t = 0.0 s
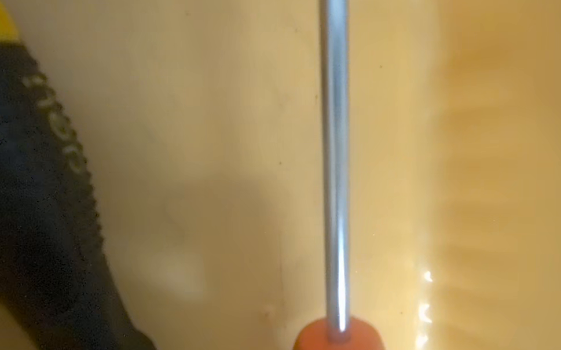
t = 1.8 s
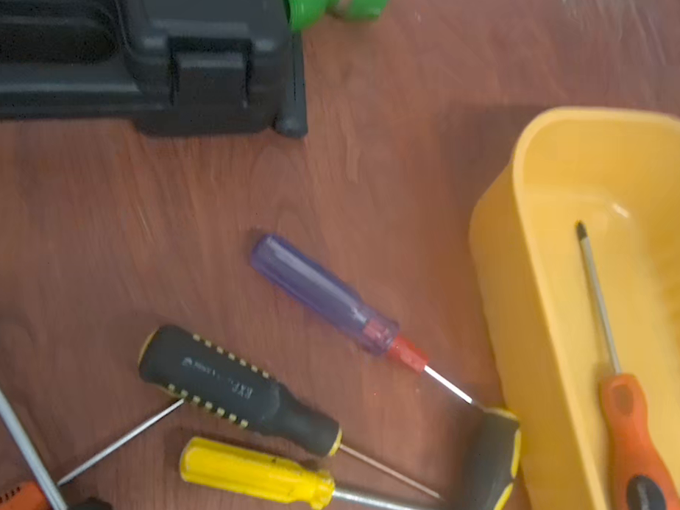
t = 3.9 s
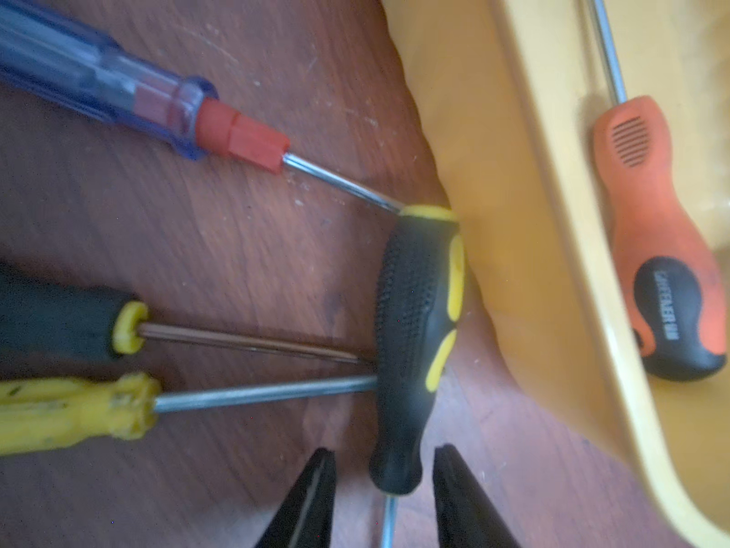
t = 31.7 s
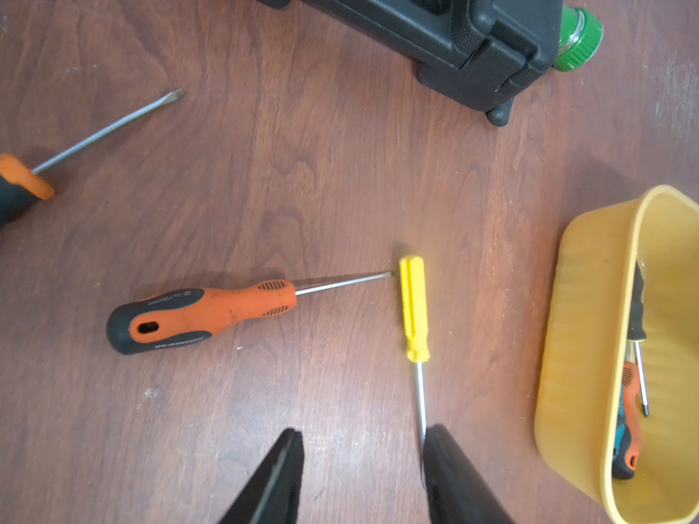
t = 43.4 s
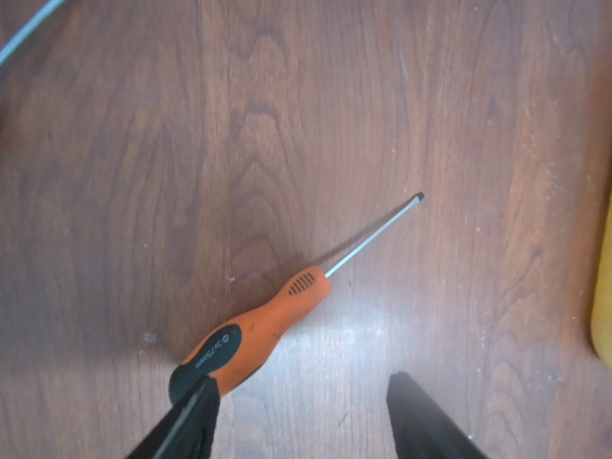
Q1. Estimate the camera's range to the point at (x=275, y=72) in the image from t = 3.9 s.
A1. about 10.6 cm

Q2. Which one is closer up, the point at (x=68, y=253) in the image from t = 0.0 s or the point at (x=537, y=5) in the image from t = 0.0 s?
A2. the point at (x=68, y=253) in the image from t = 0.0 s

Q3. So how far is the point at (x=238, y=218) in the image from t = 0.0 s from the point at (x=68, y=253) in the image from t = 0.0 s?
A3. about 4.3 cm

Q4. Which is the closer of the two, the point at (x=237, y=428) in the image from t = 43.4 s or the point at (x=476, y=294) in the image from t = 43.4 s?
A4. the point at (x=237, y=428) in the image from t = 43.4 s

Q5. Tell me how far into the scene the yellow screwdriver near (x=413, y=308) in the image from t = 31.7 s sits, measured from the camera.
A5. about 19.6 cm

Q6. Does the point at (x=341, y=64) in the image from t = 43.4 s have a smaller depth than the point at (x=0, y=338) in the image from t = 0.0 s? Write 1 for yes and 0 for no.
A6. 0

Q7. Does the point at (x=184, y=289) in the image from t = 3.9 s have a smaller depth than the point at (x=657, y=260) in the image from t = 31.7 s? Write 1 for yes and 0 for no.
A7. 1

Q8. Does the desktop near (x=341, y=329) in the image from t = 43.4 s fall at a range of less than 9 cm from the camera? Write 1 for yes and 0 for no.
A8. 0

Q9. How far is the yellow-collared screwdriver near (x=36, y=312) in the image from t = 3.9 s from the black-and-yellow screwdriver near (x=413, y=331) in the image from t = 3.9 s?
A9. about 9.6 cm

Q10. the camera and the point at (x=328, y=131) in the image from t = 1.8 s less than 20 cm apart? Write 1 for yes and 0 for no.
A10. 0

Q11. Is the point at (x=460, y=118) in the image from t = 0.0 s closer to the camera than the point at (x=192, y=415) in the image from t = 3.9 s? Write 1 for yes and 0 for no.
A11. 0

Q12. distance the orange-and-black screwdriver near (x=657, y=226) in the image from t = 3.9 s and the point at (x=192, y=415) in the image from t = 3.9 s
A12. about 17.4 cm

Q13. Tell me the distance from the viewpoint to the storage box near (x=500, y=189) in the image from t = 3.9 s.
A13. about 7.3 cm

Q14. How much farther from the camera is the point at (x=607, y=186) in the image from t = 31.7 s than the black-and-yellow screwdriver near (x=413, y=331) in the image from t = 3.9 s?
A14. 20.9 cm

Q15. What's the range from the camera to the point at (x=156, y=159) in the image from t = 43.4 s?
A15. about 11.7 cm

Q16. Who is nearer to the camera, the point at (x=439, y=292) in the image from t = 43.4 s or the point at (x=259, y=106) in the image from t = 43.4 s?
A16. the point at (x=259, y=106) in the image from t = 43.4 s

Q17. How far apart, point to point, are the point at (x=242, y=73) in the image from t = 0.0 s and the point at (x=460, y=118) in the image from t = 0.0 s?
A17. about 7.4 cm

